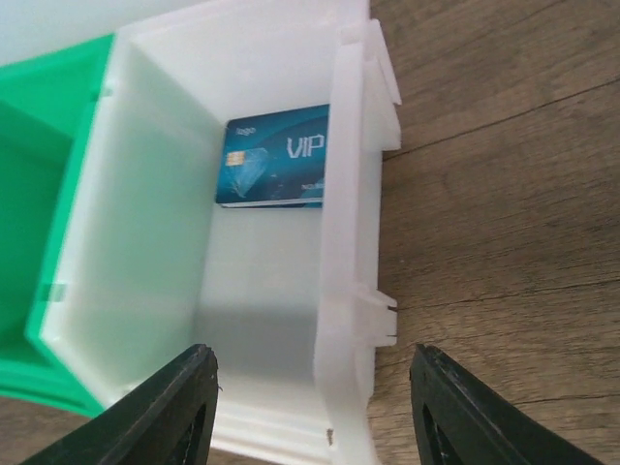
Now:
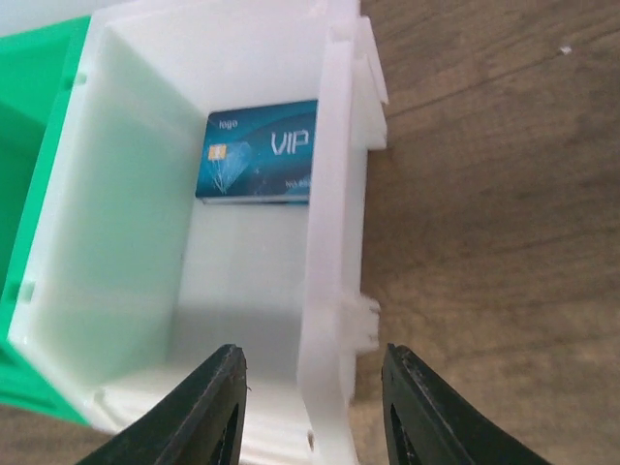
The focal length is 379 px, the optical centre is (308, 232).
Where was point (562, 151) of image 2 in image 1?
out of view
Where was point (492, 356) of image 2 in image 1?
[564, 405]
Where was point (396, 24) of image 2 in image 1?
[449, 42]
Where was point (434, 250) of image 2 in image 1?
[495, 285]
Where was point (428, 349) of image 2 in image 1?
hidden
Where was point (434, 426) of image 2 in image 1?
on the gripper
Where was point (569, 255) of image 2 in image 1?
out of view
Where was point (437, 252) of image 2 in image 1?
[498, 287]
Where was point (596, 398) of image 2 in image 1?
out of view
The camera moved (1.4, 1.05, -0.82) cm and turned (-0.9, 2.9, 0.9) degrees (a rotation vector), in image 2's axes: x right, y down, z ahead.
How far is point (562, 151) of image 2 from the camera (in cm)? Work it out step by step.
Match in image 1: out of view, so can't triangulate
Depth by eye ≈ 16.4 cm
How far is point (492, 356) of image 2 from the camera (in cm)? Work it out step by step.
Match in image 1: (564, 405)
Lens distortion: small
Without the rotation = (564, 405) rotated by (0.9, -2.9, -0.9) degrees = (538, 389)
Disparity in x = 538 - 492 = 46 px
Pixels from centre = 538 - 308 = 230 px
Depth = (focal length · move right - pixels from centre · move ahead) / disparity = (379 · 1.4 - 230 · (-0.82)) / 46 = (530.6 - (-188.6)) / 46 = 719.2 / 46 = 15.6 cm
